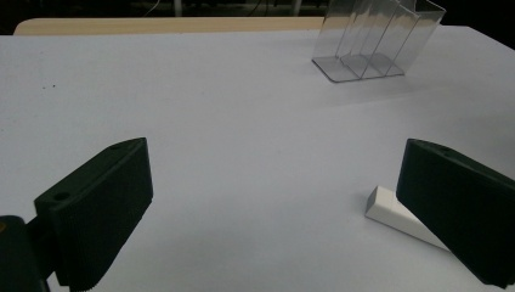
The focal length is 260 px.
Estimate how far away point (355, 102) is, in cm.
30.7
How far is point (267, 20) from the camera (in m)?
0.475
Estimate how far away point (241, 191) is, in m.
0.205
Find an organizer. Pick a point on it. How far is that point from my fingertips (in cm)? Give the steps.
Where the fingertips would meet: pixel (281, 150), depth: about 11.2 cm
Organizer: pixel (375, 32), depth: about 30.2 cm
Forward = object depth - fingertip depth = 30.2 - 11.2 = 19.0 cm
Right of the fingertips: about 12.7 cm
Down from the fingertips: about -13.3 cm
Straight-line distance = sqrt(forward^2 + right^2 + down^2) = sqrt(19.0^2 + 12.7^2 + (-13.3)^2) = 26.4 cm
